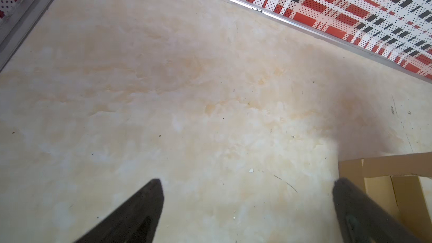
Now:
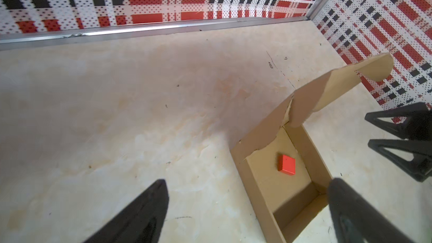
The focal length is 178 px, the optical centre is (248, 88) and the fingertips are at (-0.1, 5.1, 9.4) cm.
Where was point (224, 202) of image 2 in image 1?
[323, 202]
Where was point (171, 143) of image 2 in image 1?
[298, 123]
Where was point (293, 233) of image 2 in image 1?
out of view
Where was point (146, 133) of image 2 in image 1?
[284, 104]
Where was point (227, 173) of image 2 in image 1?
[331, 179]
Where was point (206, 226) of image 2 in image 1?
[304, 208]
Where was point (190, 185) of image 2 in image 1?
[302, 166]
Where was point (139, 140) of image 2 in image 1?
[279, 106]
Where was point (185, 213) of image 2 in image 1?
[293, 185]
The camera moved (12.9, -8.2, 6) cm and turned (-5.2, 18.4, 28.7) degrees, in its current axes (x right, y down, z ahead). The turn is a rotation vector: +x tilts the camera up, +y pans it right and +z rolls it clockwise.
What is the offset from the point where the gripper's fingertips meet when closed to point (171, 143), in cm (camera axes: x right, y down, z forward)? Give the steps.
Same point in image 1: (298, 123)
Lens distortion: small
Corrected for the turn = (298, 123) rotated by (5.2, -18.4, -28.7) degrees = (248, 93)
Parallax in x = 248 - 171 = 77 px
Pixels from centre = 248 - 248 = 0 px
Depth = (focal length * move right - pixels from centre * move ahead) / parallax = (178 * 12.9 - 0 * 6) / 77 = (2296.2 - 0) / 77 = 2296.2 / 77 = 29.8 cm
Right of the camera ~ -13.0 cm
Down from the camera ~ 8.8 cm
Offset = (right, down, depth) - fingertips = (-13.0, 8.8, 29.8) - (-0.1, 5.1, 9.4) = (-12.9, 3.7, 20.4) cm
Between the fingers? no
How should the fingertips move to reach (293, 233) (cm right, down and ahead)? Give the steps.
Same point in image 1: out of view, so can't triangulate
Depth ~ 27.9 cm
Right of the camera ~ 7.0 cm
Down from the camera ~ 21.3 cm
Offset = (right, down, depth) - fingertips = (7.0, 21.3, 27.9) - (-0.1, 5.1, 9.4) = (7.1, 16.2, 18.5) cm
Between the fingers? no
